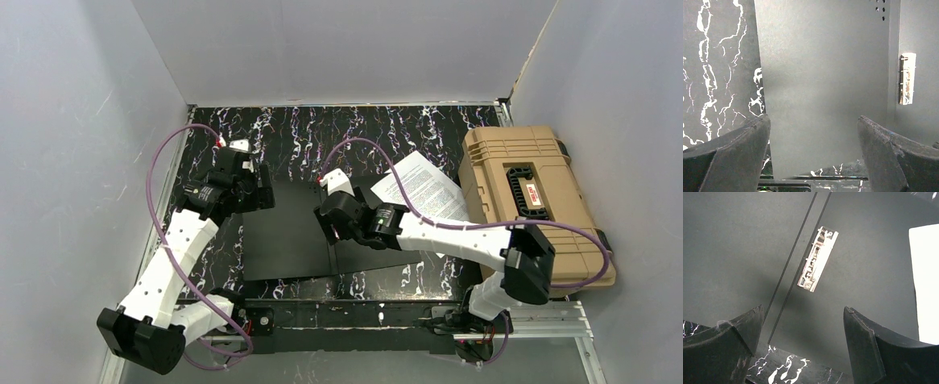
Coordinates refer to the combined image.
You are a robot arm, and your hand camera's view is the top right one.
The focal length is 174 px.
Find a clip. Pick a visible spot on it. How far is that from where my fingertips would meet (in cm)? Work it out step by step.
Where the fingertips would meet: pixel (813, 118), depth ≈ 14.9 cm
Clip: pixel (907, 78), depth ≈ 33.7 cm
Forward = object depth - fingertip depth = 33.7 - 14.9 = 18.8 cm
Right of the fingertips ≈ 18.2 cm
Down from the fingertips ≈ -5.5 cm
Straight-line distance = sqrt(forward^2 + right^2 + down^2) = sqrt(18.8^2 + 18.2^2 + (-5.5)^2) = 26.7 cm
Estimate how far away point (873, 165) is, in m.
0.110
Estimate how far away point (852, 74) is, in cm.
33.0
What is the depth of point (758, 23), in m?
0.297
